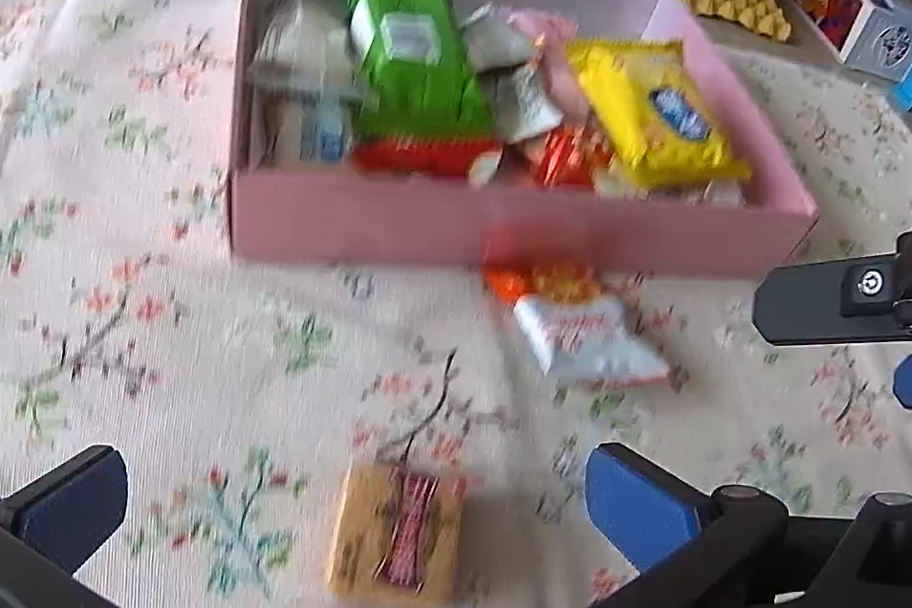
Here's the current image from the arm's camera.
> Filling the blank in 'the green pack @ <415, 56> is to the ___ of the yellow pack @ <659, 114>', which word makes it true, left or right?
left
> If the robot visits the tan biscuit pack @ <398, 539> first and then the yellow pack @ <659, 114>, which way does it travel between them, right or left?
right
